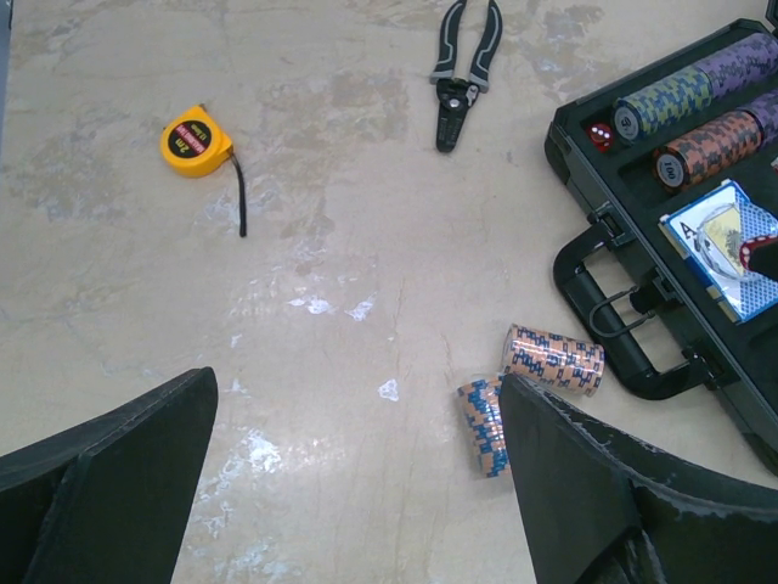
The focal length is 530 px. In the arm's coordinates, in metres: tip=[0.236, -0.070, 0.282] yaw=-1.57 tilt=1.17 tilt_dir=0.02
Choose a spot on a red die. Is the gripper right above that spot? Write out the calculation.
Red die: at (601, 133)
Going straight down, the gripper lands at: (391, 442)
Error right in the picture ≈ 0.174 m
Error up in the picture ≈ 0.238 m
Picture right, in the arm's axes = (cos(yaw), sin(yaw)) = (cos(-1.57), sin(-1.57)) = (0.001, -1.000)
Picture up, in the arm's axes = (-sin(yaw), cos(yaw)) = (1.000, 0.001)
Move = error right × picture right + error up × picture up = 0.174 × (0.001, -1.000) + 0.238 × (1.000, 0.001) = (0.238, -0.174) m
Goal = tip + move = (0.236, -0.070) + (0.238, -0.174) = (0.474, -0.244) m
Length of the move = √(0.238² + (-0.174)²) = 0.295 m
Lined up (within 0.02 m)? 0.295 ≥ 0.02, so no
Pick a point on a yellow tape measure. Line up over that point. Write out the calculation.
Yellow tape measure: at (196, 145)
Going straight down, the gripper lands at: (391, 442)
Error right in the picture ≈ -0.173 m
Error up in the picture ≈ 0.255 m
Picture right, in the arm's axes = (cos(yaw), sin(yaw)) = (cos(-1.57), sin(-1.57)) = (0.001, -1.000)
Picture up, in the arm's axes = (-sin(yaw), cos(yaw)) = (1.000, 0.001)
Move = error right × picture right + error up × picture up = -0.173 × (0.001, -1.000) + 0.255 × (1.000, 0.001) = (0.255, 0.173) m
Goal = tip + move = (0.236, -0.070) + (0.255, 0.173) = (0.491, 0.103) m
Length of the move = √(0.255² + 0.173²) = 0.308 m
Lined up before moving (within 0.02 m)? 0.308 ≥ 0.02, so no
